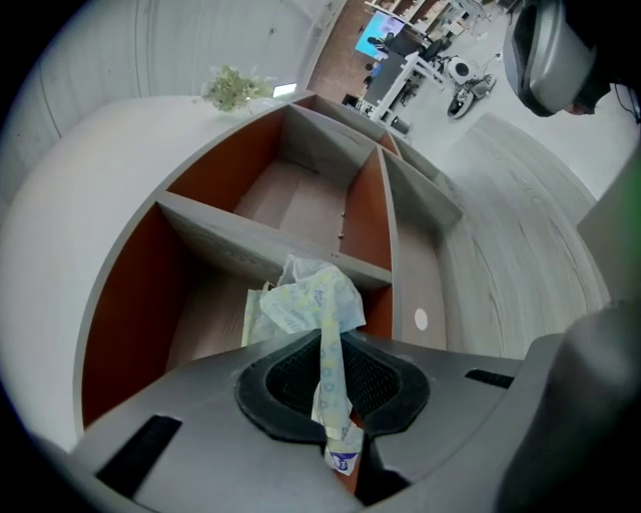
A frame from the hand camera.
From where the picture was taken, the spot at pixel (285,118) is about 24.8 centimetres away.
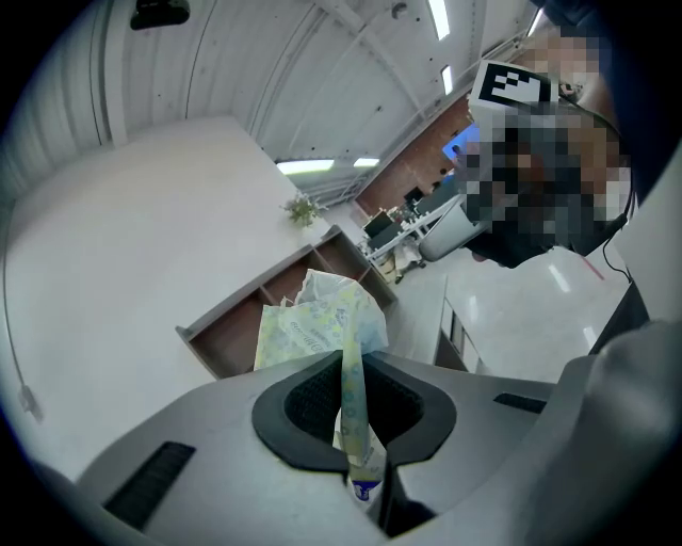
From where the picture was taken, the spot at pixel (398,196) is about 452.3 centimetres away.
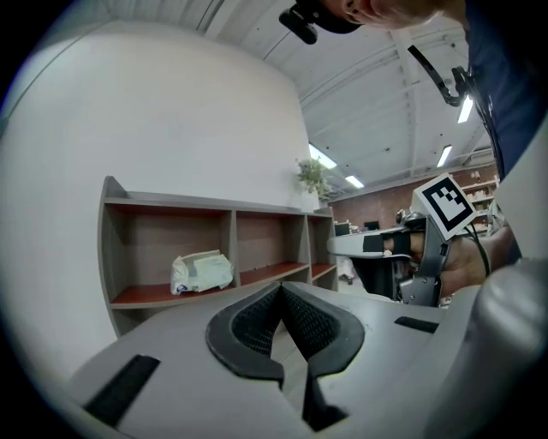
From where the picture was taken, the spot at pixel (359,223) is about 425.8 centimetres away.
